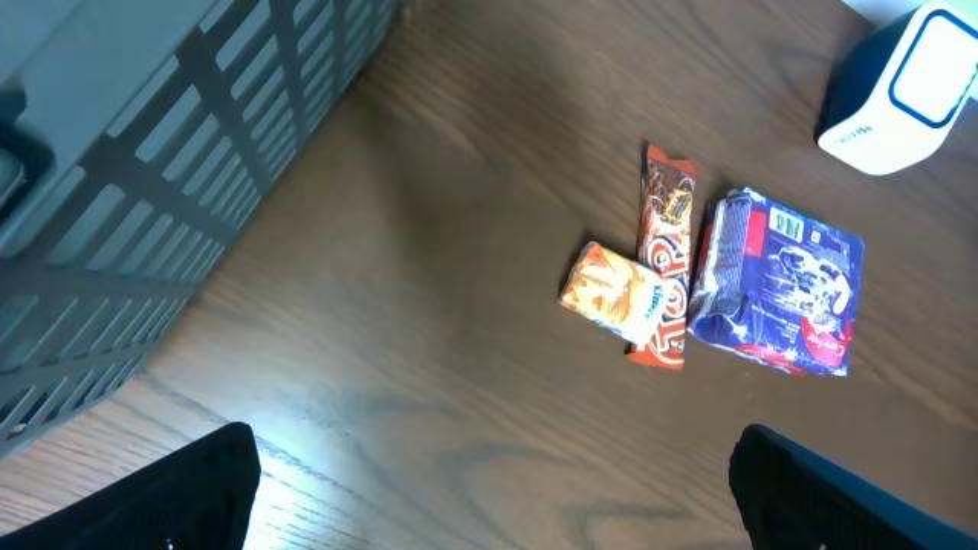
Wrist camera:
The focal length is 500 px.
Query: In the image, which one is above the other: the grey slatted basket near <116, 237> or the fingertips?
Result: The grey slatted basket near <116, 237> appears above the fingertips in the image.
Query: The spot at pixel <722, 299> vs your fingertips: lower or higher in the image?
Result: In the image, the spot at pixel <722, 299> appears higher than the fingertips.
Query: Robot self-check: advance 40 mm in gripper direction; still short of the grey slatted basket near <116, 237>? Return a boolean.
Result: True
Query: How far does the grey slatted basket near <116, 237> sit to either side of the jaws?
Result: It's 131 mm to the left.
